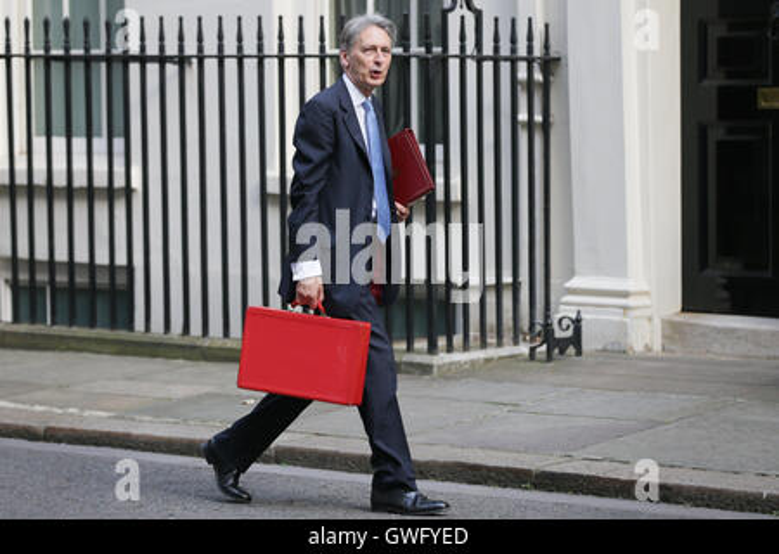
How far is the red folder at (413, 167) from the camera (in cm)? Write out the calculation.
Edges: (392, 134), (418, 200)
True size ≈ 28.8 cm
Size in the image = √((418 - 392)² + (200 - 134)²) = 71 px
Focal length ≈ 3650 px
Depth = focal length × true size / size in the image = 3650 × 28.8 / 71 = 1480.6 cm
